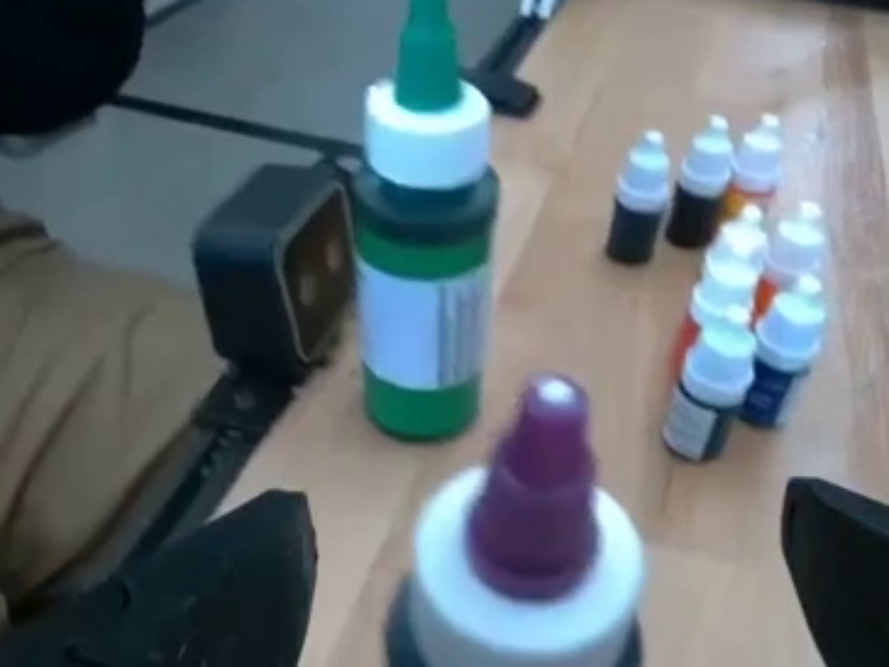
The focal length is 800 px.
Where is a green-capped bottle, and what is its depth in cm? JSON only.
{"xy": [428, 186], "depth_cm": 17.6}
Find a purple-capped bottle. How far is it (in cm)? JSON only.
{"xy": [514, 638], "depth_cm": 8.6}
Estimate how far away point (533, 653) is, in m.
0.086
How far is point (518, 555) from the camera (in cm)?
8.5
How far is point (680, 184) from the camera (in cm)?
29.5
